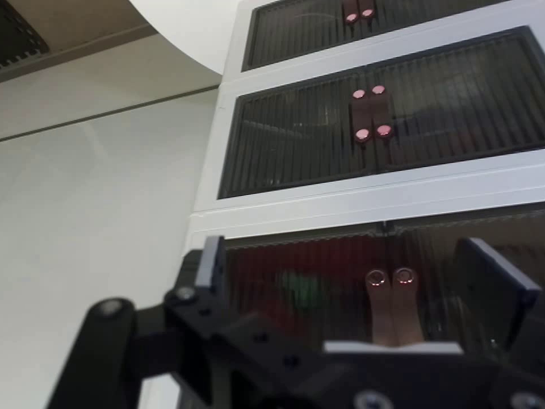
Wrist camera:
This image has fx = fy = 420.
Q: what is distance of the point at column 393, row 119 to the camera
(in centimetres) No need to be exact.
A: Approximately 50 centimetres
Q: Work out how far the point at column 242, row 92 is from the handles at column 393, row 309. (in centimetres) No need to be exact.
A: Approximately 41 centimetres
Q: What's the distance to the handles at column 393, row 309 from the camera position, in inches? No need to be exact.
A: Approximately 14 inches
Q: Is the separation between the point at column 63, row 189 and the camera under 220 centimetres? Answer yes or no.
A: Yes
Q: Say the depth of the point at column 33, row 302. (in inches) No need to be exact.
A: Approximately 35 inches
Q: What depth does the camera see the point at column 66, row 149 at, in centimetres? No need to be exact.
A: Approximately 124 centimetres
